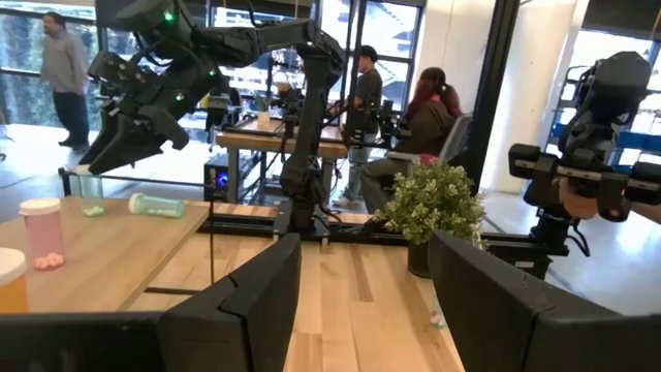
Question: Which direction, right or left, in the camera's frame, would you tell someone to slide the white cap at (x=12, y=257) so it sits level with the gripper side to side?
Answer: Right.

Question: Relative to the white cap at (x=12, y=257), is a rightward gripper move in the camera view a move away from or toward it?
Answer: Away from.

